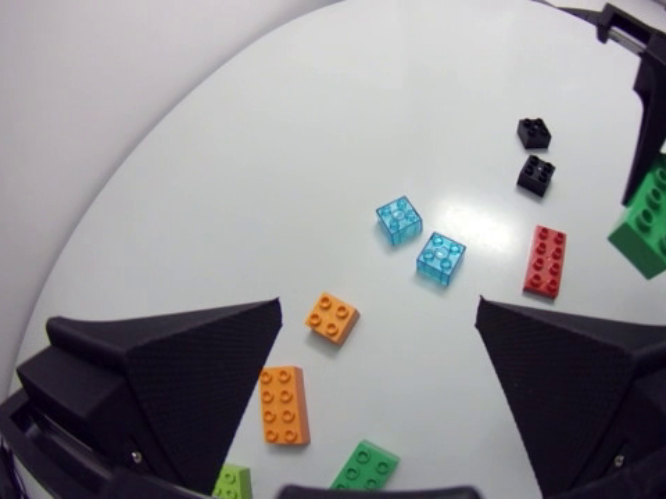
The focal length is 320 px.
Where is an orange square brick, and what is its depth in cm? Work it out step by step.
Location: (330, 319)
Edge pixels: (314, 307), (351, 329)
Apparent span = √((351 − 314)² + (329 − 307)²) = 43 px
True span ≈ 3.4 cm
Distance = focal length × true span / apparent span = 320 × 3.4 / 43 = 25.3 cm
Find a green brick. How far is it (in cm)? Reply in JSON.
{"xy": [645, 236], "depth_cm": 9.8}
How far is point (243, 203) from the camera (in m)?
0.342
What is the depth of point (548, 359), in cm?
6.4
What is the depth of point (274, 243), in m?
0.307
